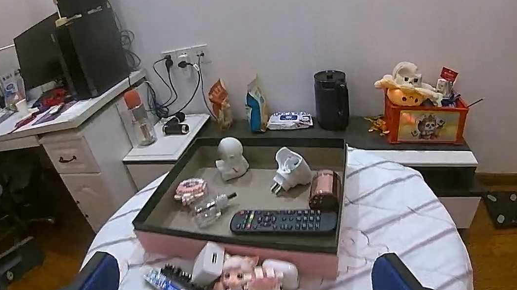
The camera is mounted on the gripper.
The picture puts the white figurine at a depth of 0.520 m.
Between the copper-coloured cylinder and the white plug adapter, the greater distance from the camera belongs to the white plug adapter.
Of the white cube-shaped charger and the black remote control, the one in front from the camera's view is the white cube-shaped charger.
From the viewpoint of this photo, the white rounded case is 0.329 m away.
